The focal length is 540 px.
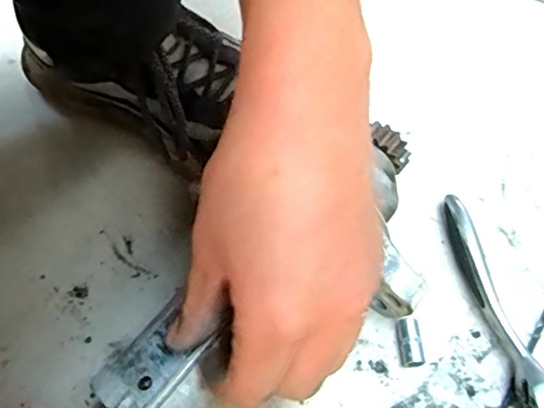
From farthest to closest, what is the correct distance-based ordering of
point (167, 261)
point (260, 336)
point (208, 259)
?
point (167, 261) > point (208, 259) > point (260, 336)

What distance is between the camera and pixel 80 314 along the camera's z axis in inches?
13.46

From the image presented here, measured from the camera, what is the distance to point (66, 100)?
1.403 feet

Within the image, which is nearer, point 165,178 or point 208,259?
point 208,259

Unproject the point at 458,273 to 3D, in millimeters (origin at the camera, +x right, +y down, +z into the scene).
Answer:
(116, 43, 331)

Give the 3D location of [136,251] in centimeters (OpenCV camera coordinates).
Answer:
(-8.8, 3.1, 36.2)

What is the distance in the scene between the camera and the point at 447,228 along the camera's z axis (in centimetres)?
33.6

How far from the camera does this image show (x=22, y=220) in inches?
15.09

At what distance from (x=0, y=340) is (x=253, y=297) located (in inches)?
8.92

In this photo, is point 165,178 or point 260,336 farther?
point 165,178

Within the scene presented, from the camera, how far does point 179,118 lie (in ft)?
1.09

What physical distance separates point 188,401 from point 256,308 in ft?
0.27

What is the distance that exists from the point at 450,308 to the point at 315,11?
8.01 inches

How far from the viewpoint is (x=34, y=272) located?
1.186 feet

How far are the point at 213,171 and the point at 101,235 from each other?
0.19 meters

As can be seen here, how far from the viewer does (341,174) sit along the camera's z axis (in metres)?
0.19

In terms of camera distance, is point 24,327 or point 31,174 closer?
point 24,327

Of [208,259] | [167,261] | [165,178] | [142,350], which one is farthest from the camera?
[165,178]

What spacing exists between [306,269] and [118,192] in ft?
0.81

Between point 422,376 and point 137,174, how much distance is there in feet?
0.77

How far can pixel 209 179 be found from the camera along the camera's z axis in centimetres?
20.8

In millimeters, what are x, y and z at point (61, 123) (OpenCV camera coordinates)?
(-160, -61, 426)

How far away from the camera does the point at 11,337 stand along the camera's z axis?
339 millimetres
